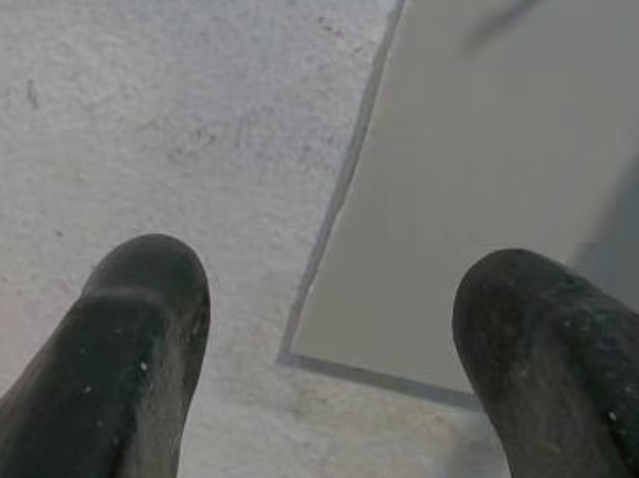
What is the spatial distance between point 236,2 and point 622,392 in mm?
168

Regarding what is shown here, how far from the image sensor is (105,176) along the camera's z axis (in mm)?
227

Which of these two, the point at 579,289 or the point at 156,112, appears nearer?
the point at 579,289

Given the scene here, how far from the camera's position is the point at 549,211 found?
0.233 m

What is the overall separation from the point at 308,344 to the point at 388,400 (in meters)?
0.038

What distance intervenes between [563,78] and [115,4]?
5.27 inches

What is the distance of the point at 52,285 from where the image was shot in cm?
24.4

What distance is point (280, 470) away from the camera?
278 mm

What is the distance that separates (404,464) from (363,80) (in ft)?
0.488

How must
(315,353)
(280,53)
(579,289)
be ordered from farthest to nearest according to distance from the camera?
(315,353)
(280,53)
(579,289)

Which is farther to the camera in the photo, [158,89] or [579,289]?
[158,89]

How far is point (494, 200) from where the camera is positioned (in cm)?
23.1

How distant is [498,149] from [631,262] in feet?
0.201

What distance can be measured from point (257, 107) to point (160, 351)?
6.09 inches

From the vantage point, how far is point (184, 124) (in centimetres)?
22.0

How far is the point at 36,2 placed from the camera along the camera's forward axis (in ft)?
0.667

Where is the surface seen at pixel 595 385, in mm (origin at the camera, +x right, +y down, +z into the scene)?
(26, 14, 70)

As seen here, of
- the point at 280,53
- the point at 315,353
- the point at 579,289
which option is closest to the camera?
the point at 579,289

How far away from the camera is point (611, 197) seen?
0.231 m

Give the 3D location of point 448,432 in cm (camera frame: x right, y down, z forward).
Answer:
(4.8, 7.2, 27.2)

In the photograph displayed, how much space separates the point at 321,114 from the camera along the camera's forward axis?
220mm

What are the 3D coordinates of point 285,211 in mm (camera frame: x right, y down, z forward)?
(-11, -9, 233)

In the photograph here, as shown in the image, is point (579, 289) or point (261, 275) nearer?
point (579, 289)
